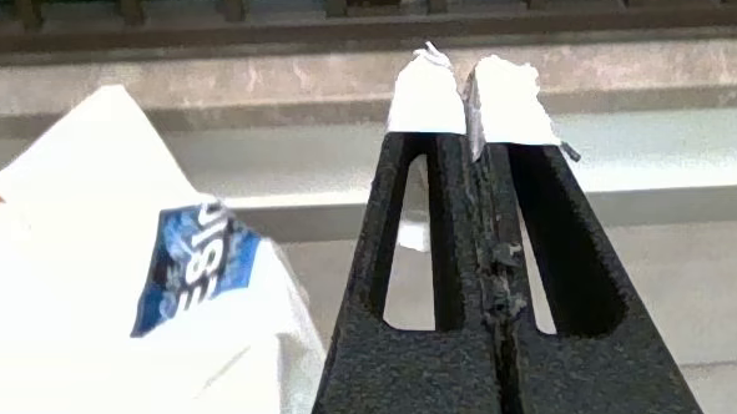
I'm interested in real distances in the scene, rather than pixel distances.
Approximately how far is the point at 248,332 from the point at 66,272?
21.9cm

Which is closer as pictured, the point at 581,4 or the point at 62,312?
the point at 62,312

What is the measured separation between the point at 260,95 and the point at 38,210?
30.6 centimetres

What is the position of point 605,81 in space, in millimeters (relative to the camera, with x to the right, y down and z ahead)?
(289, -154, 963)

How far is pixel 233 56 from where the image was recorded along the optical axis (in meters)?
1.013

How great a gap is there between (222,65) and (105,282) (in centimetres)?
37.6

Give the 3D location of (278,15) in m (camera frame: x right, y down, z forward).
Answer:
(-0.111, -0.239, 0.987)

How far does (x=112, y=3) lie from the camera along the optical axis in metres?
0.996

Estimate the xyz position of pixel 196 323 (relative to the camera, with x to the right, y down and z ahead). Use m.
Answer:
(-0.130, 0.086, 0.630)

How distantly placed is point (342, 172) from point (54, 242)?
43.4cm

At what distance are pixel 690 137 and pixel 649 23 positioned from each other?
177 millimetres

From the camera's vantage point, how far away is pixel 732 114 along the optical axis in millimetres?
1031

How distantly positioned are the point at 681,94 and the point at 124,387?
2.329 feet

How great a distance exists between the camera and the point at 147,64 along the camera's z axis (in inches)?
39.79

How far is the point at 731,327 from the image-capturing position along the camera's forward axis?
1.046 metres

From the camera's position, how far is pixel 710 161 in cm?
109.2

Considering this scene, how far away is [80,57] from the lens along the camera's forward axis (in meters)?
1.005

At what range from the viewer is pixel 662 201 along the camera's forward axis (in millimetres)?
1128

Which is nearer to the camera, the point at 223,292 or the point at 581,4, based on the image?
the point at 223,292

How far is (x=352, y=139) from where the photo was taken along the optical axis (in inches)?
41.47
